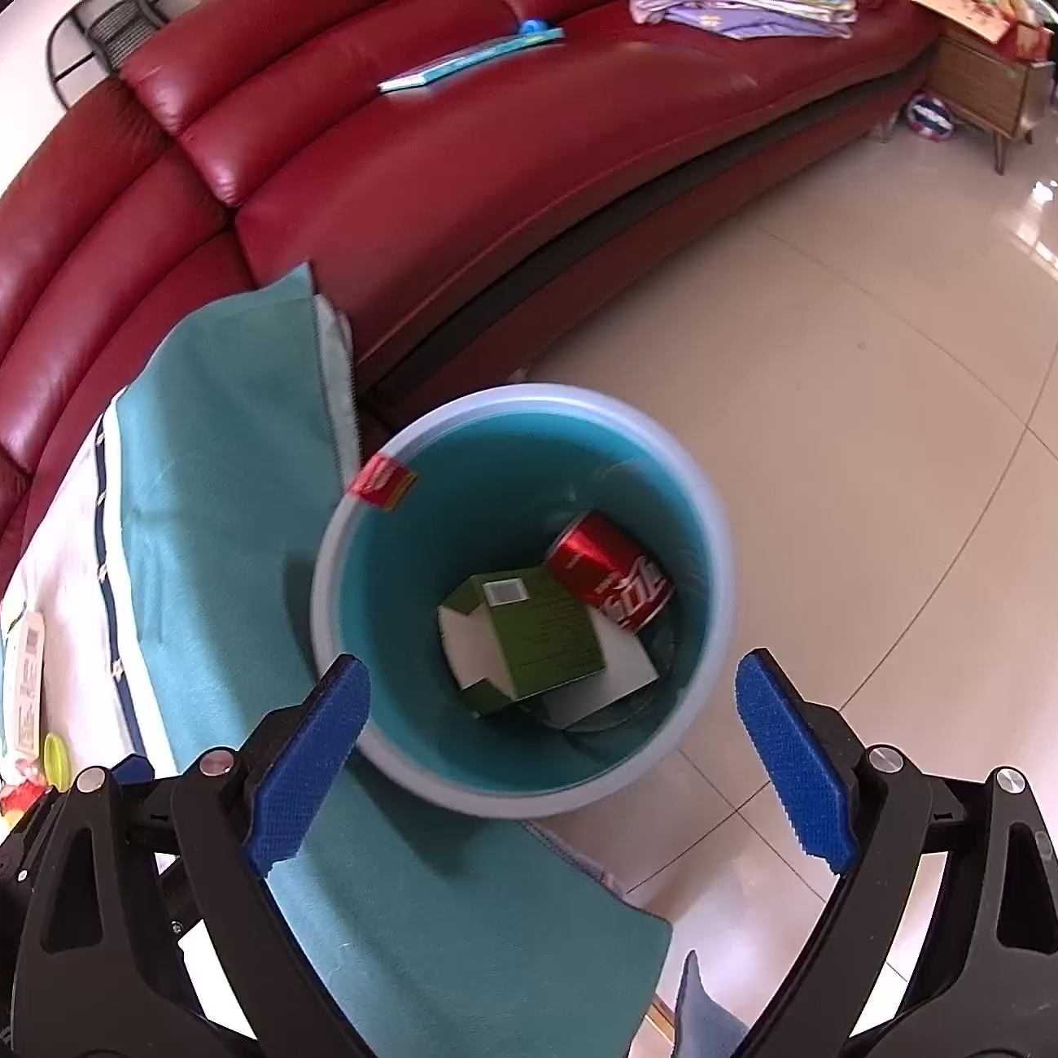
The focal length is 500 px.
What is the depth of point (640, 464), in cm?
28.2
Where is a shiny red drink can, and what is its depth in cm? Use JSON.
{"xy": [594, 560], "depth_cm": 37.5}
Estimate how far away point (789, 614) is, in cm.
59.6
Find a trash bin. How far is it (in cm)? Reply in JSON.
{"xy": [504, 465], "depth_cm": 33.7}
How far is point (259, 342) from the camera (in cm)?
40.1
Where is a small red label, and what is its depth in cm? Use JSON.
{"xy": [382, 483], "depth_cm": 29.4}
